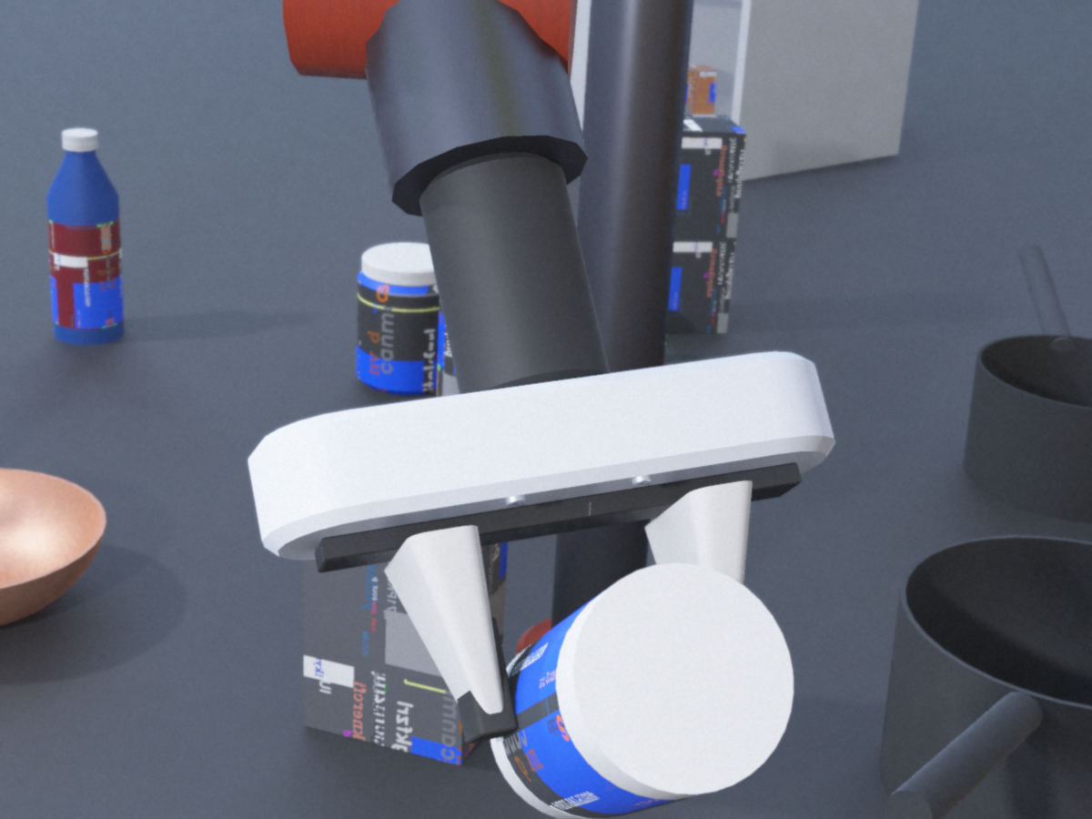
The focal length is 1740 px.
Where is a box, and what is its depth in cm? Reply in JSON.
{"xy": [705, 224], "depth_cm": 165.9}
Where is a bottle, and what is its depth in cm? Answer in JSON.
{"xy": [647, 696], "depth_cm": 38.2}
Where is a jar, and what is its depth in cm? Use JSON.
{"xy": [398, 319], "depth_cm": 148.2}
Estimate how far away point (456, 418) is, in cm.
43.3
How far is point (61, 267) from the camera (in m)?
1.560
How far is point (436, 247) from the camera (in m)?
0.467
